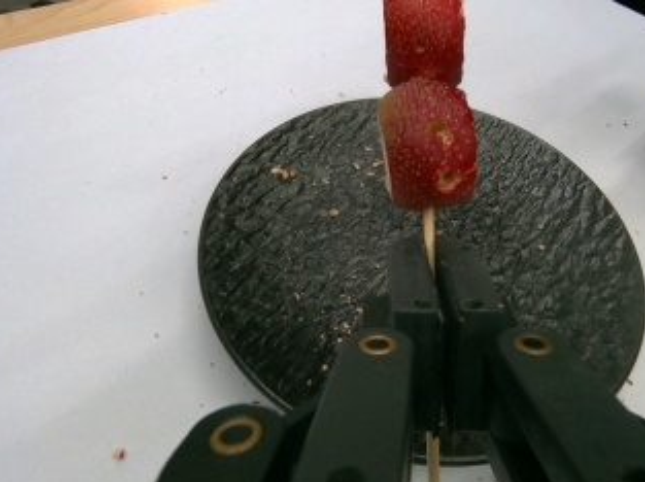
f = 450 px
The true length of the cored red fruit @ (423,112), not its pixel size, is 2.8 cm.
To fit around the cored red fruit @ (423,112), the fingers should spread 1.9 cm.
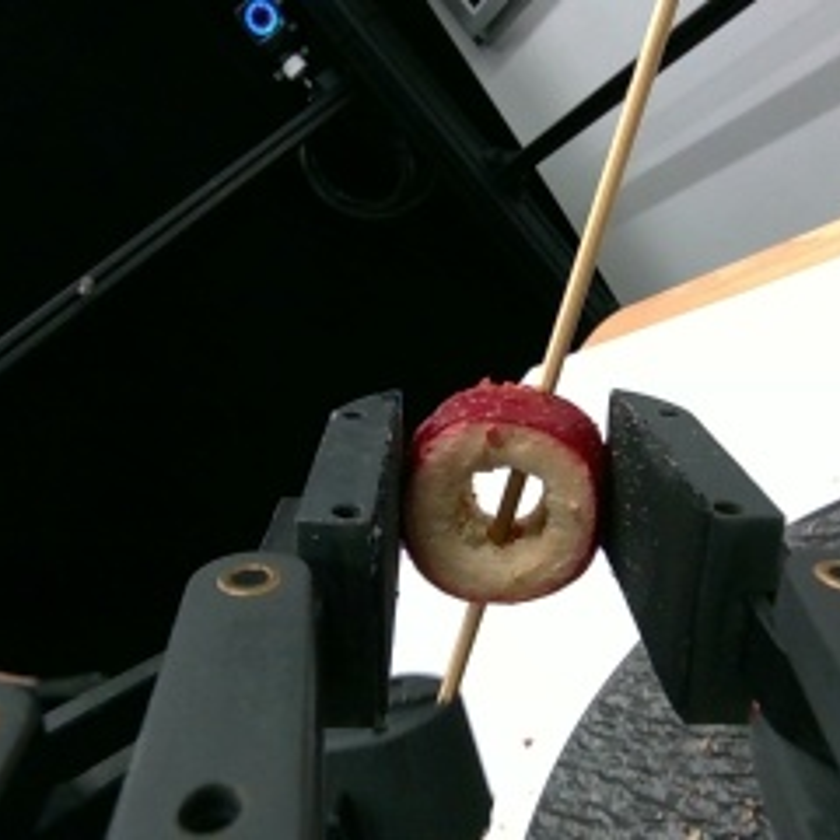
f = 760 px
To fit around the fruit slice @ (502,428), the fingers should spread 2.5 cm.
